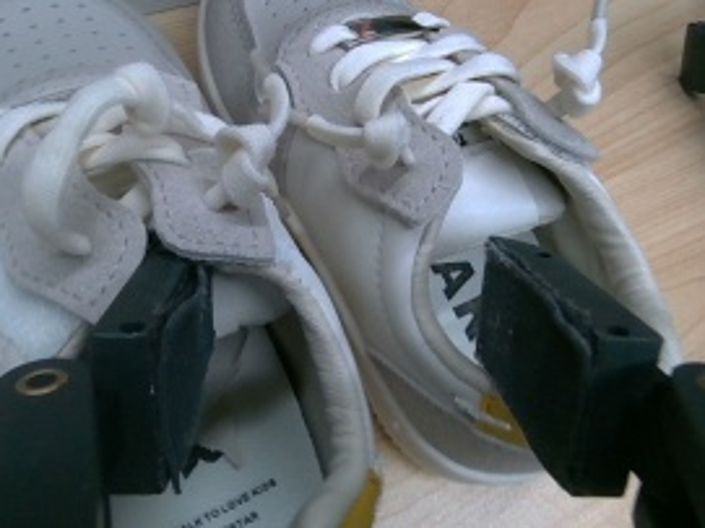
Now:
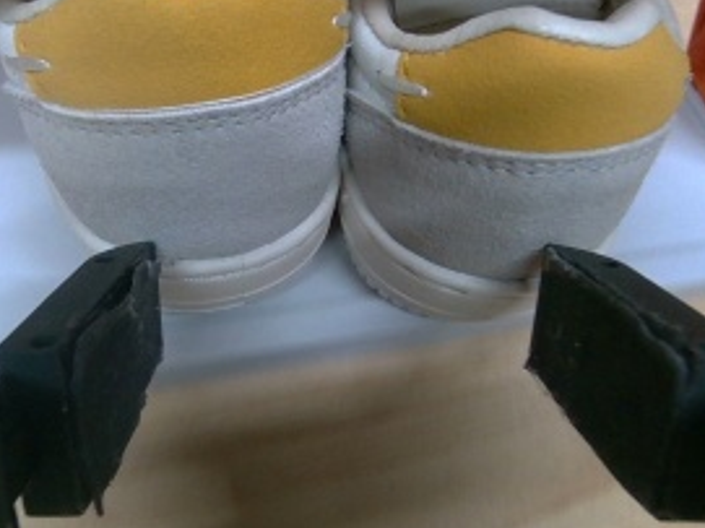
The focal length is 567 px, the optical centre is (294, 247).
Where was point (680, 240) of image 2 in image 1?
out of view
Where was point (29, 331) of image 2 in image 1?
on the gripper
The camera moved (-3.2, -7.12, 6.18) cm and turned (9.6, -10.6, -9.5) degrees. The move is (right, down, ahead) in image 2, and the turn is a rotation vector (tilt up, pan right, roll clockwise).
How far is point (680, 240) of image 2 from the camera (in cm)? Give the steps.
Same point in image 1: out of view, so can't triangulate
Estimated depth: about 14.5 cm
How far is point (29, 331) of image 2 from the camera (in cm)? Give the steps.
Same point in image 1: it moves with the camera, so can't triangulate
Estimated depth: about 6.8 cm
